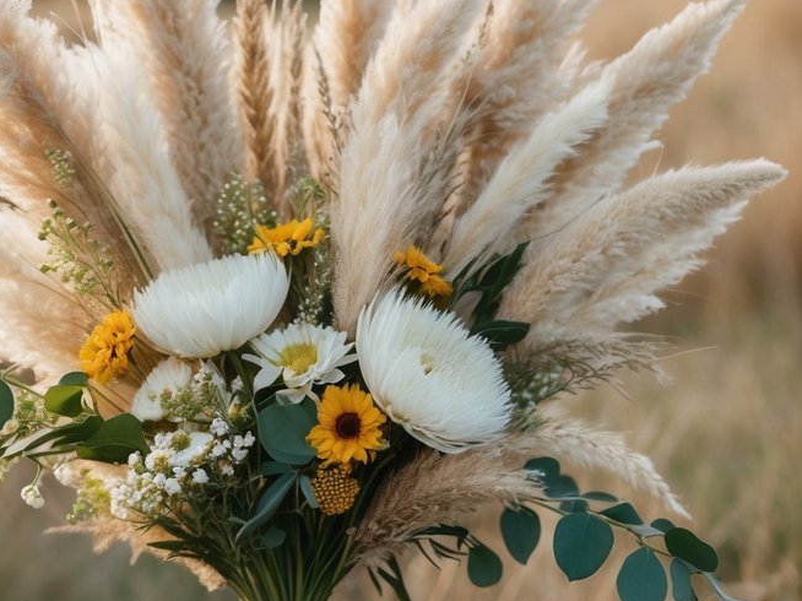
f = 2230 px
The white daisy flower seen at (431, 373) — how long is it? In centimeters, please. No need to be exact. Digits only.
9
